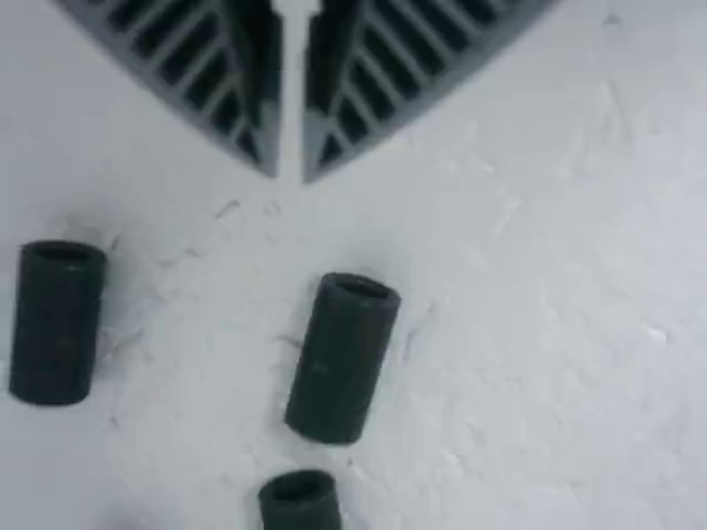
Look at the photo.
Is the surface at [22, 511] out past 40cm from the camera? No.
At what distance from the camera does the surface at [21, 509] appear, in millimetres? 186mm.
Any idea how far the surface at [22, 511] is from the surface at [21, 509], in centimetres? 0.1cm.
